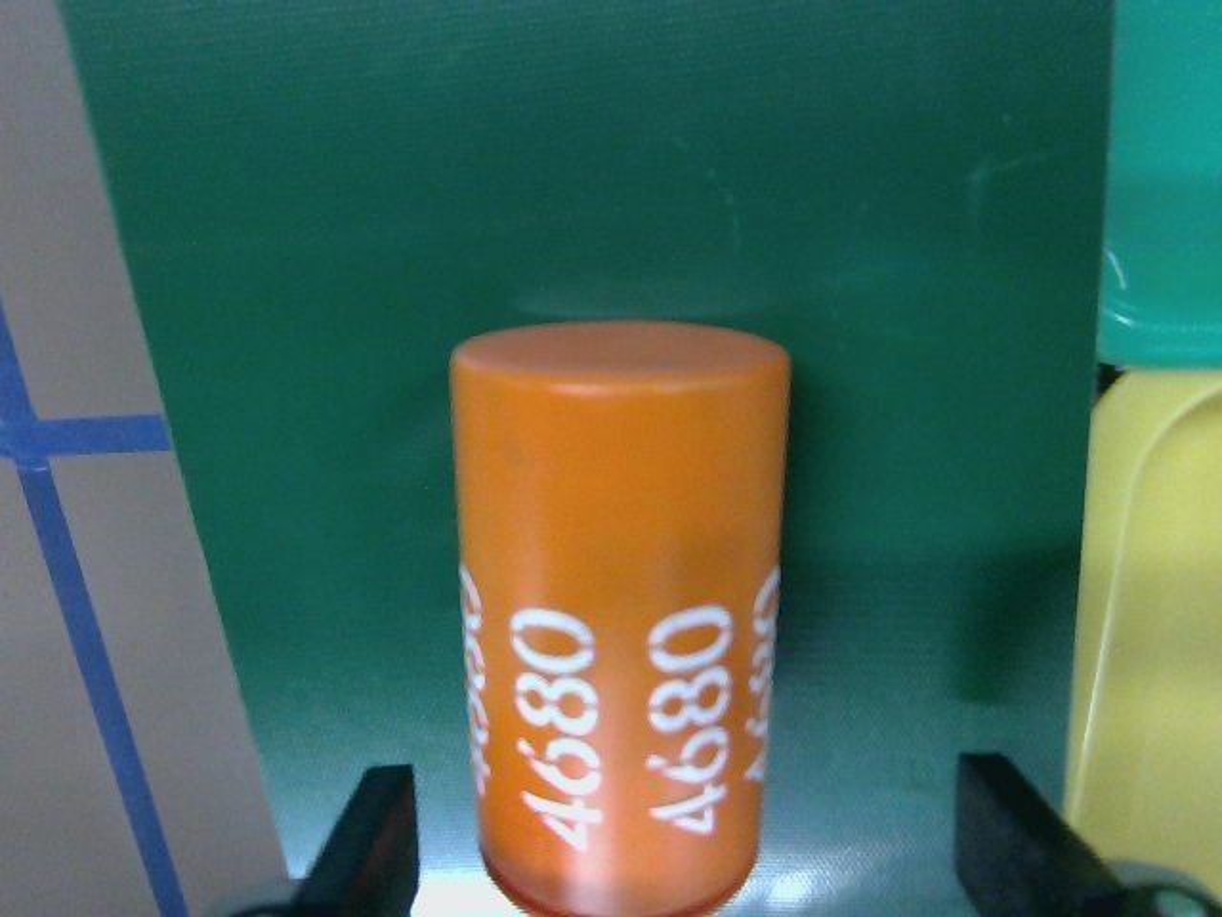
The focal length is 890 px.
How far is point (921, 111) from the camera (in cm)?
12.4
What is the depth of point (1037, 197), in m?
0.125
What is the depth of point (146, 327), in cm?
14.4
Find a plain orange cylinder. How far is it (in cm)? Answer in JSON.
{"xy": [621, 444], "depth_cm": 10.7}
